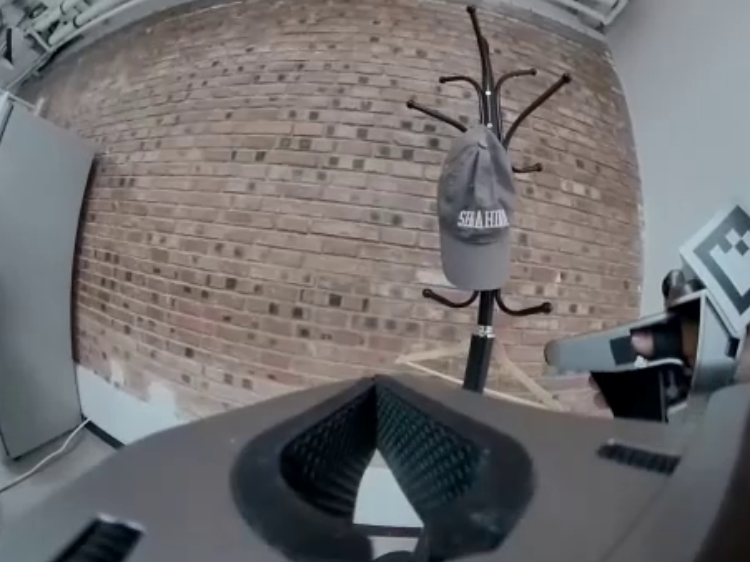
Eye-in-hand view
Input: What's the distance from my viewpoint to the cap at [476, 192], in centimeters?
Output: ~38.2 centimeters
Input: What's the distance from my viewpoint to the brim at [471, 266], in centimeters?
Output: ~41.7 centimeters
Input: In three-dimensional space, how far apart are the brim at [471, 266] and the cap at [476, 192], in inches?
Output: ~5.0 inches
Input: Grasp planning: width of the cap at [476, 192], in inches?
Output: ~5.1 inches
